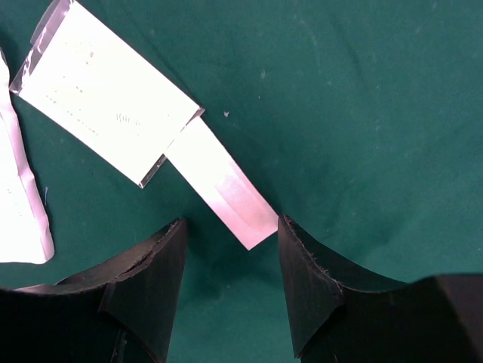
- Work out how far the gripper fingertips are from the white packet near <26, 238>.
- Close to 106 millimetres.
